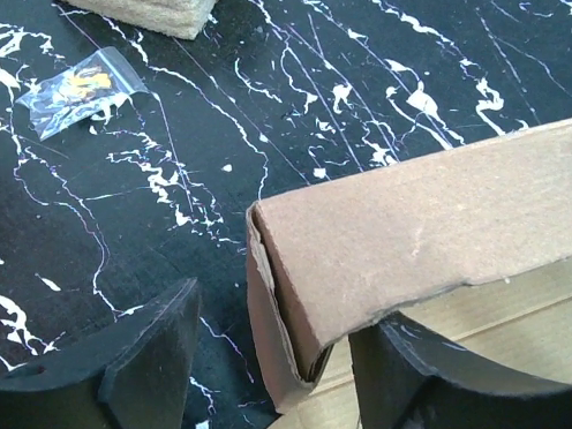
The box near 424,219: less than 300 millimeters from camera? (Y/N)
Y

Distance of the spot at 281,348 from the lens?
Approx. 124 millimeters

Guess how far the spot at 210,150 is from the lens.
Approx. 241 millimeters

